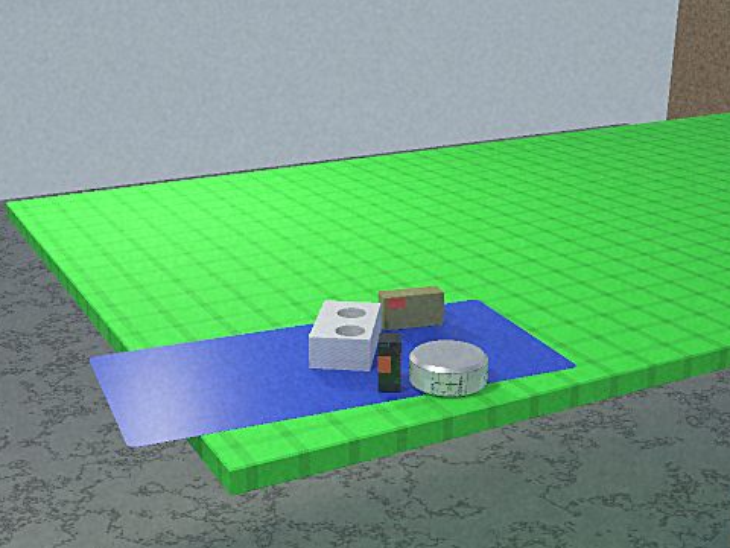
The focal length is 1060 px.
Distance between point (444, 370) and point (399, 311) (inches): 8
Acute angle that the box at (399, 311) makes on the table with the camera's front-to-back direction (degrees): 74
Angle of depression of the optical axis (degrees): 19
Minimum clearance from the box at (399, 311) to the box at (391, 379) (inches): 6
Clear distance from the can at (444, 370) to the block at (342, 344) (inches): 2
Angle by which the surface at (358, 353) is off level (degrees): 90
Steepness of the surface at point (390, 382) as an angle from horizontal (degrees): 90
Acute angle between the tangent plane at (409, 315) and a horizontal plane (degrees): 90
